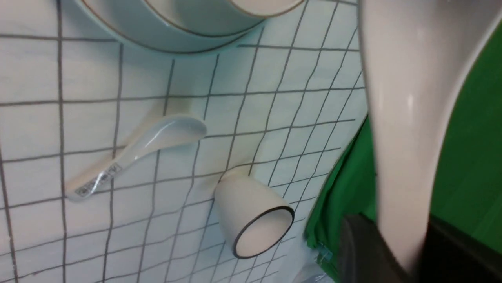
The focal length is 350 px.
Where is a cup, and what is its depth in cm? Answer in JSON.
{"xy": [255, 212], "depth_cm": 34.8}
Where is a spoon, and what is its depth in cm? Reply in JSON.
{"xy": [178, 130], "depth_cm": 31.3}
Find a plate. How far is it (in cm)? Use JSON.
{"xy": [124, 17], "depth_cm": 23.2}
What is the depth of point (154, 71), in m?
0.283
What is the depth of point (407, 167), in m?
0.097
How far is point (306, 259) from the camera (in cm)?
68.8
